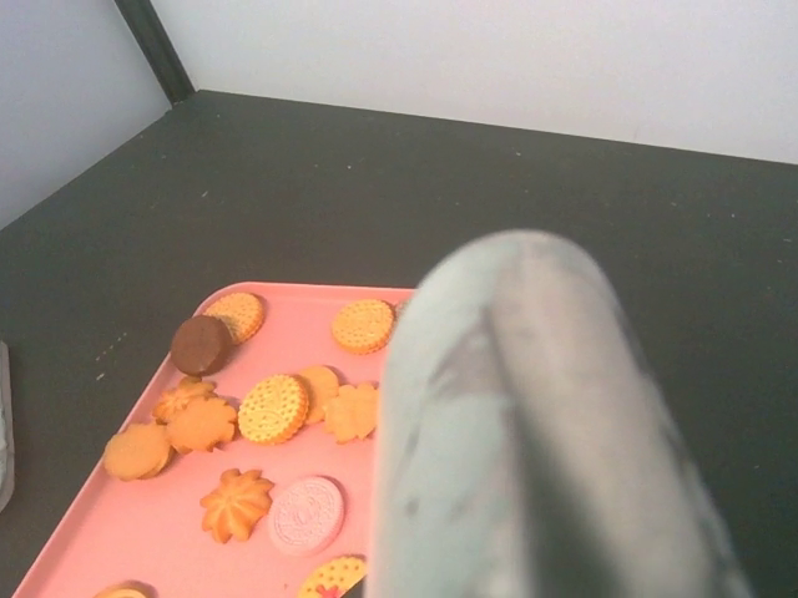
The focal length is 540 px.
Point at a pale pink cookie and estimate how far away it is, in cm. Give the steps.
Position in the image: (304, 520)
Endpoints: (306, 477), (306, 555)
Size in the image = 555 − 477 = 78 px
True size ≈ 4.4 cm
Depth = focal length × true size ÷ size in the image = 540 × 4.4 ÷ 78 = 30.5 cm
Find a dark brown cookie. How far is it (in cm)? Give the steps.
Position in the image: (202, 343)
Endpoints: (187, 374), (215, 318)
Size in the image = √((215 − 187)² + (374 − 318)²) = 63 px
True size ≈ 4.3 cm
Depth = focal length × true size ÷ size in the image = 540 × 4.3 ÷ 63 = 36.9 cm
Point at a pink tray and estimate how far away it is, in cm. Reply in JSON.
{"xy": [129, 536], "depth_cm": 31.7}
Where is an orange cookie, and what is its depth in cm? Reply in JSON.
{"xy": [364, 320], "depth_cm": 39.6}
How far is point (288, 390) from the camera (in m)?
0.35
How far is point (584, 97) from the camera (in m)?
0.55
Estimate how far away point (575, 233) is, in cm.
45.1
